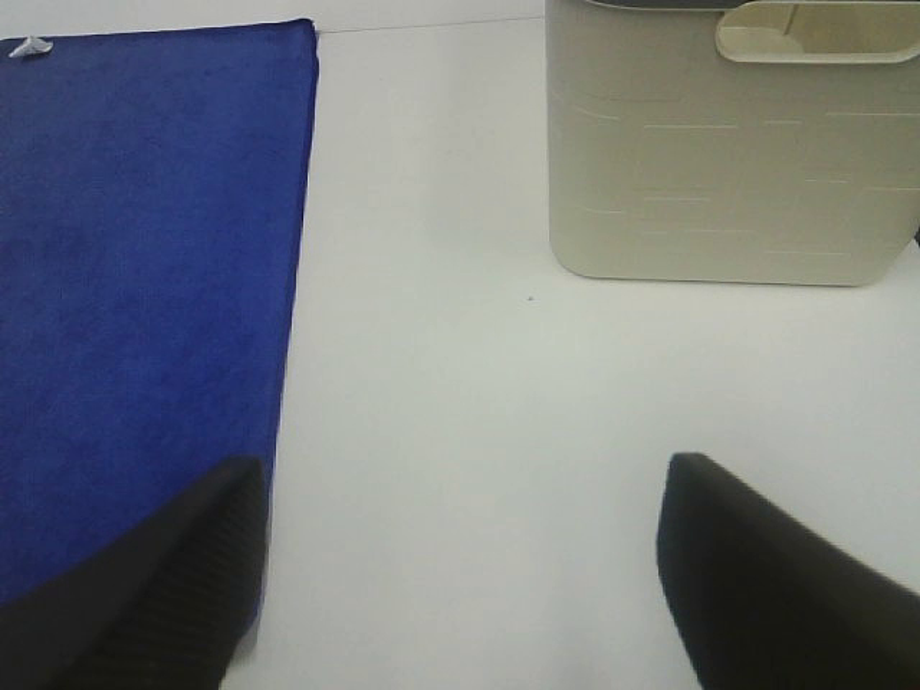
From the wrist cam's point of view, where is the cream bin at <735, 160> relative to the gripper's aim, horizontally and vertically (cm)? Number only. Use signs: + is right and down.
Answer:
[+15.1, -1.5]
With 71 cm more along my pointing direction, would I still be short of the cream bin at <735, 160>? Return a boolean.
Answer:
false
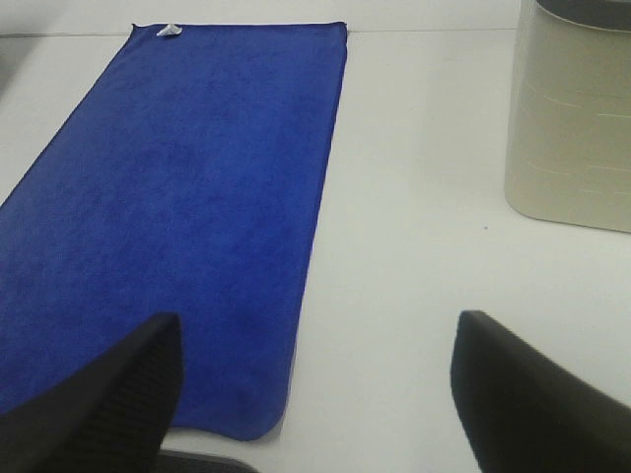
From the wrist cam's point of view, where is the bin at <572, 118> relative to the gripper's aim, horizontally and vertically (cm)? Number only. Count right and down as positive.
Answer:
[+19.1, -1.2]
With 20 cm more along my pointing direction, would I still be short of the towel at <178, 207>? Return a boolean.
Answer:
true
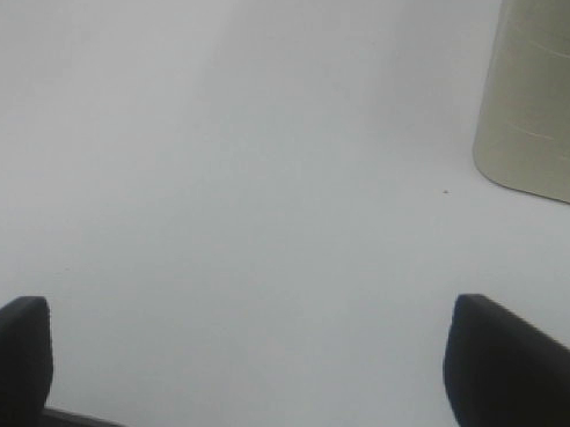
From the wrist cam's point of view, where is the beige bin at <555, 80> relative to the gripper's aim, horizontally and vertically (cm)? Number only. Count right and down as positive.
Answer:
[+19.5, -0.5]
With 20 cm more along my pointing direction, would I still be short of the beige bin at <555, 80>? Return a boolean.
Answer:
true
